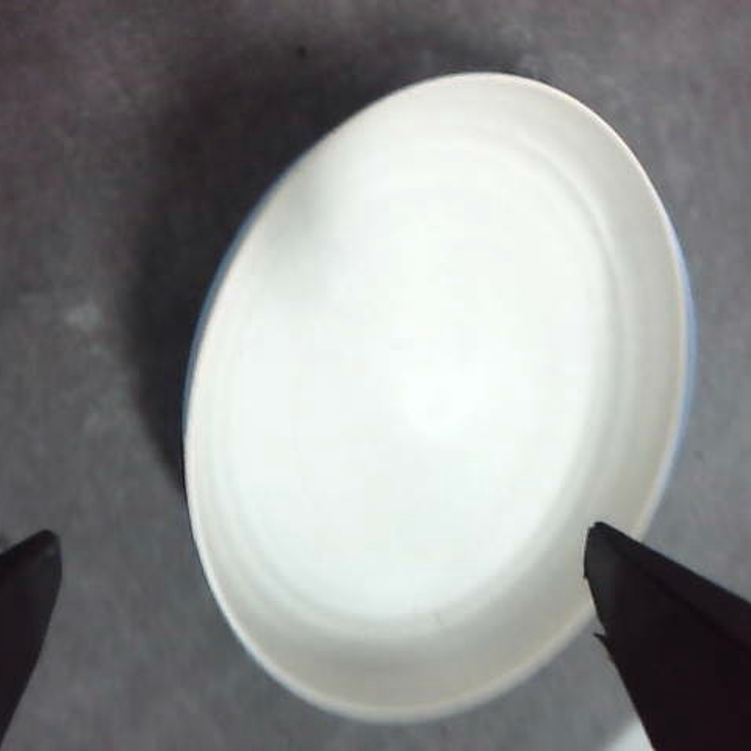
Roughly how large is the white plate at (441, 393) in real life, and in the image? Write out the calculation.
Actual size ~ 20.5 cm
Edges: (322, 708), (548, 86)
Size in the image = sqrt((548 - 322)**2 + (708 - 86)**2) = 662 px
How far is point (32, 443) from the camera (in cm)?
20.0
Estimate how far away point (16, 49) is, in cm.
18.1
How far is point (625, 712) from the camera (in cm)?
33.9
